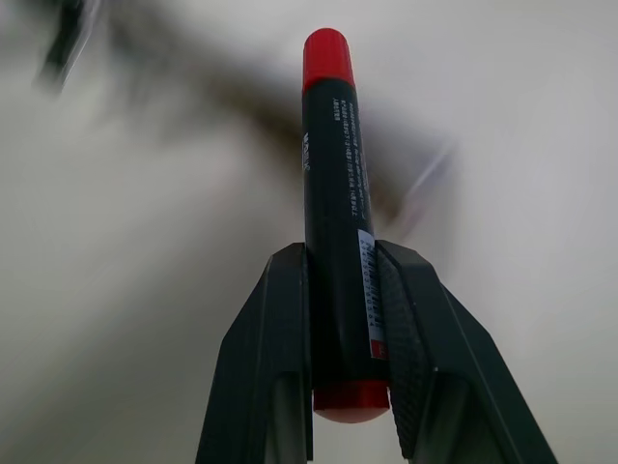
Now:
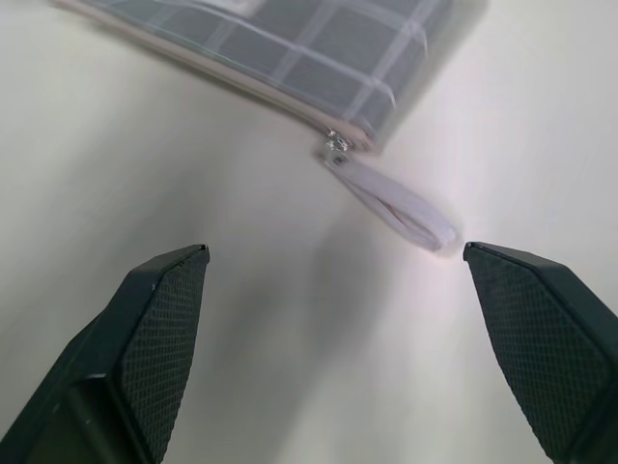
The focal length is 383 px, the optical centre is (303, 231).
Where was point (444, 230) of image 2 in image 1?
out of view
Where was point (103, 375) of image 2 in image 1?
on the gripper
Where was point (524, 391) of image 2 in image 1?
on the gripper
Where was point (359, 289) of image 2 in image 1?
out of view
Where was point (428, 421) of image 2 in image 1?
out of view
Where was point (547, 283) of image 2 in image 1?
on the gripper
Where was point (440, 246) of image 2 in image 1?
out of view
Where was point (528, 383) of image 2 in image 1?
on the gripper
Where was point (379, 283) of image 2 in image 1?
out of view
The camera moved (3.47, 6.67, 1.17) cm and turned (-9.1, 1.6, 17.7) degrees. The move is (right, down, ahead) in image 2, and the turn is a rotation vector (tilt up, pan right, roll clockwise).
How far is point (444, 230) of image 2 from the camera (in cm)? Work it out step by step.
Match in image 1: out of view, so can't triangulate
Depth ≈ 15.0 cm
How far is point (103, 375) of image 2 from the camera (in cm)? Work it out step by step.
Match in image 1: it moves with the camera, so can't triangulate
Depth ≈ 5.4 cm
